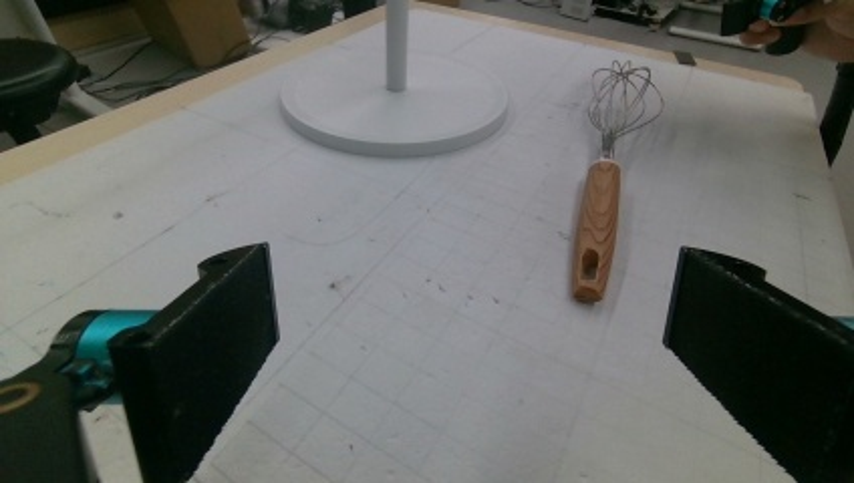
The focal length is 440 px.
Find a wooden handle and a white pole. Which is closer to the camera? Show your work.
Wooden handle: pixel (601, 204), depth ≈ 27.6 cm
White pole: pixel (399, 83), depth ≈ 40.2 cm
Depths: 27.6 < 40.2
Closer to the camera: wooden handle
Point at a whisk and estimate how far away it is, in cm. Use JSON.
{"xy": [627, 105], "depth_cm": 43.9}
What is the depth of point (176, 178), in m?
0.310
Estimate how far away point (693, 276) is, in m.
0.088
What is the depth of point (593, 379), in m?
0.207
